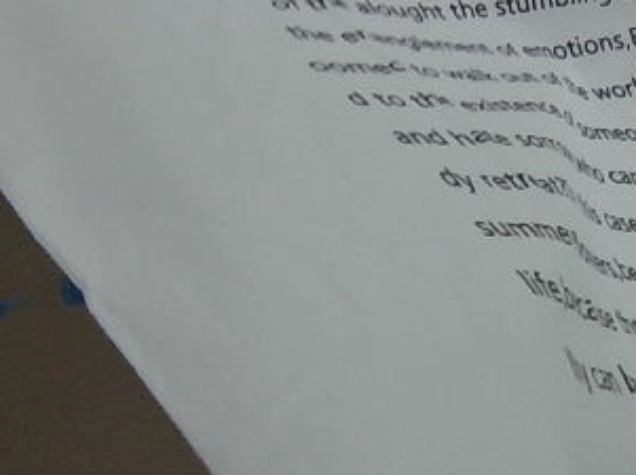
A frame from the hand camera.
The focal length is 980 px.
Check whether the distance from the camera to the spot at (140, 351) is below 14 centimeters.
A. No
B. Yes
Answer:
A.
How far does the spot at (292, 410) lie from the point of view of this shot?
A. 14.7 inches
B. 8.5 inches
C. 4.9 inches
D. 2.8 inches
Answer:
B.
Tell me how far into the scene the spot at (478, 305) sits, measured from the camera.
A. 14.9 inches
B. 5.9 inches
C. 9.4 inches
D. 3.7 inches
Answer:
C.
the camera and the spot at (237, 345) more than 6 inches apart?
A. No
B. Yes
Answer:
B.
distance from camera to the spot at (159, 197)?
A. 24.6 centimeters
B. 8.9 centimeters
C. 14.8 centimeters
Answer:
A.
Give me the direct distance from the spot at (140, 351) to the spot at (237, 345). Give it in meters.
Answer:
0.023 meters
